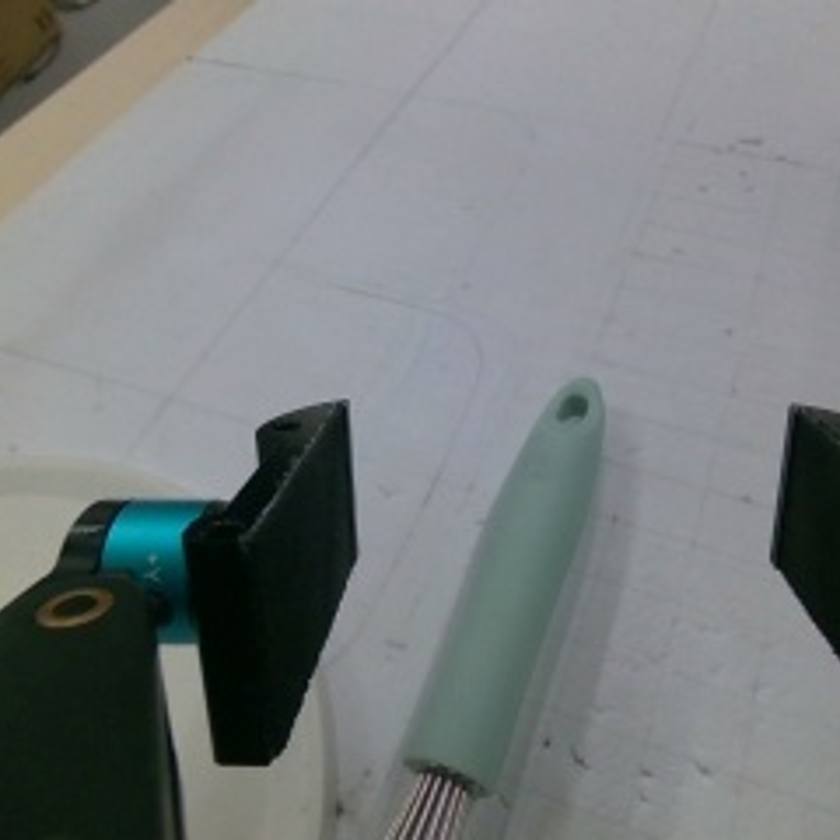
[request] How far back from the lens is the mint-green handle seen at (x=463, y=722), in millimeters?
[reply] 164 millimeters
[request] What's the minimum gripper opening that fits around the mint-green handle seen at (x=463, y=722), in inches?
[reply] 0.9 inches
